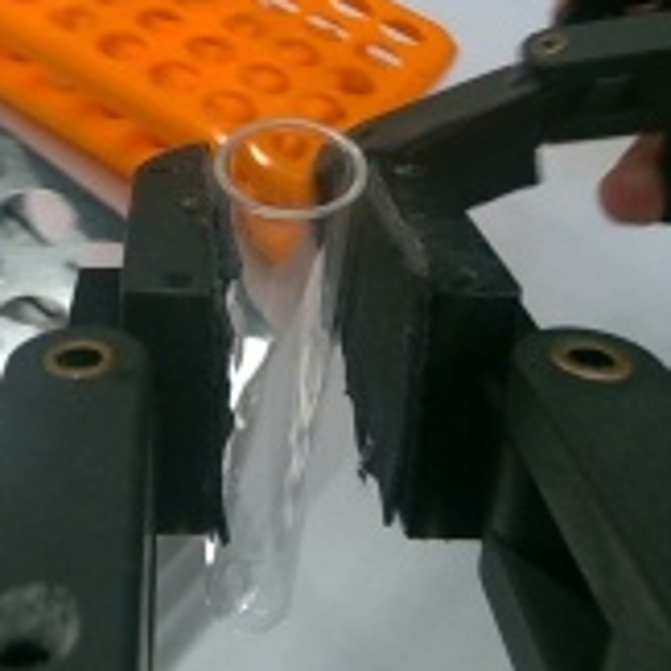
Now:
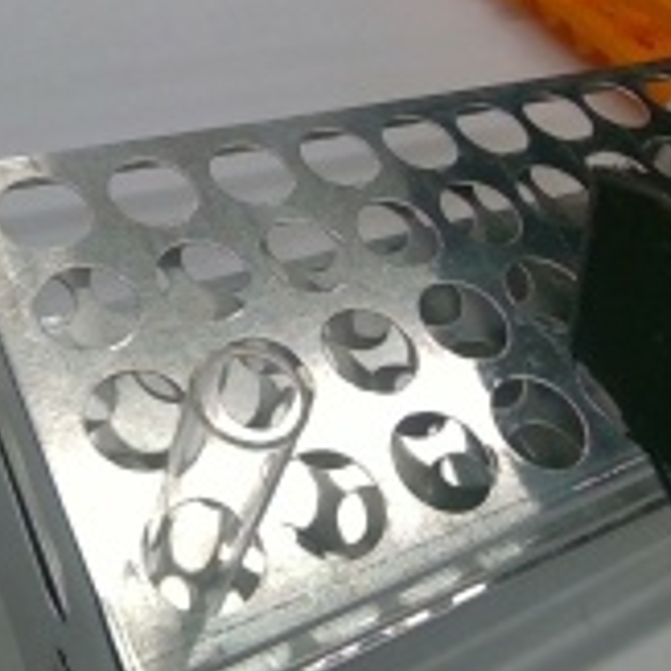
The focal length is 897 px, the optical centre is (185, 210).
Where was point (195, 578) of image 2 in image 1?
out of view
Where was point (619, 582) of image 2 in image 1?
out of view
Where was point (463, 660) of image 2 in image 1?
out of view
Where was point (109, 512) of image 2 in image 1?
out of view
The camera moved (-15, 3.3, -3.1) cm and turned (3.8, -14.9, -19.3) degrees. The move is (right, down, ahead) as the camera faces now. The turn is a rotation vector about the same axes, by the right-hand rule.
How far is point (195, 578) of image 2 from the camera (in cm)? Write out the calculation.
Same point in image 1: out of view, so can't triangulate
Depth: about 13.1 cm
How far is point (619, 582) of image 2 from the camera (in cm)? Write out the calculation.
Same point in image 1: out of view, so can't triangulate
Depth: about 22.5 cm
